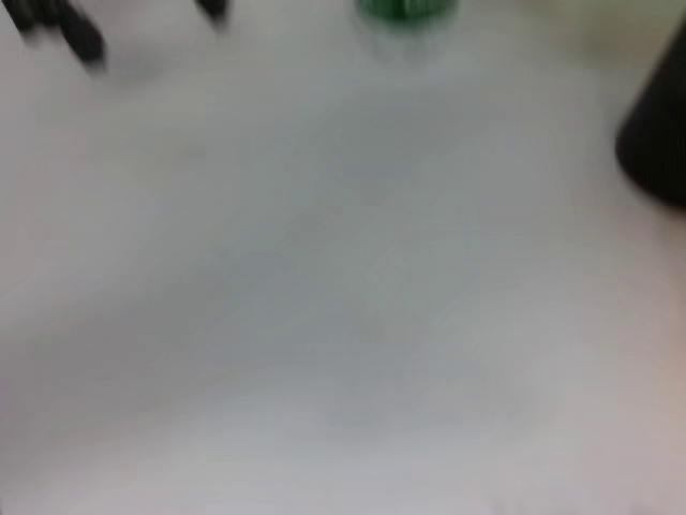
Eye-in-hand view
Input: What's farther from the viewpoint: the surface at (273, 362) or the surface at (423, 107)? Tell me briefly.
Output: It's the surface at (423, 107).
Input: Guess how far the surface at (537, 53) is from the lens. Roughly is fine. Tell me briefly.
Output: About 40 cm.
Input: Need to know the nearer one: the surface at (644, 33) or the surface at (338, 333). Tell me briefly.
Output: The surface at (338, 333) is nearer the lens.
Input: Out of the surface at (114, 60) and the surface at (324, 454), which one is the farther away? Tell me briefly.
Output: The surface at (114, 60) sits farther back.
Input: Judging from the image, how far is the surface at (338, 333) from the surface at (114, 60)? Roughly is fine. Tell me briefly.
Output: The distance is about 23 cm.
